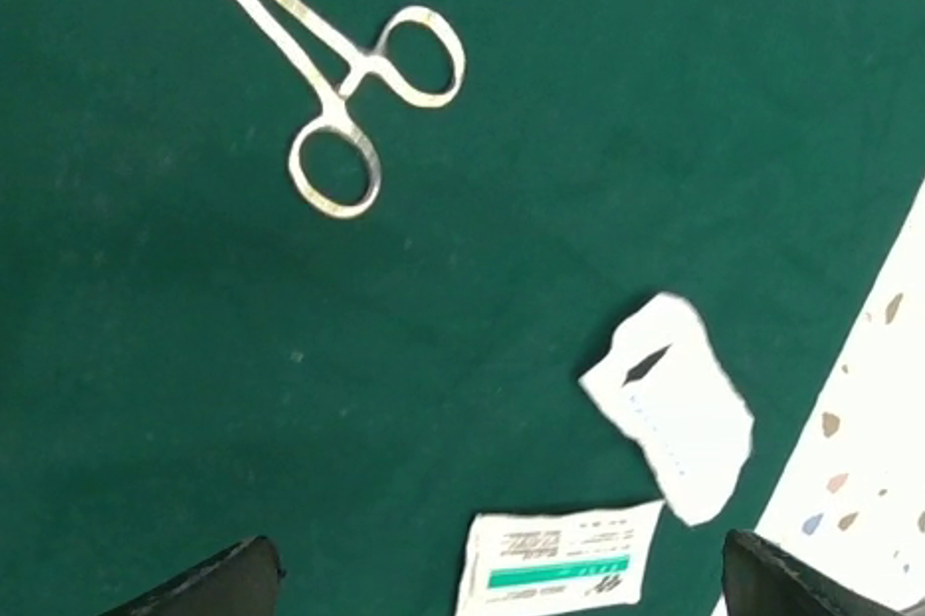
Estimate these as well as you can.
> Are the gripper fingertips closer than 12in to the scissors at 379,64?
yes
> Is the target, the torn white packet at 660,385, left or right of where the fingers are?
right
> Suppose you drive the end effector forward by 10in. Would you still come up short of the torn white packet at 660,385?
no
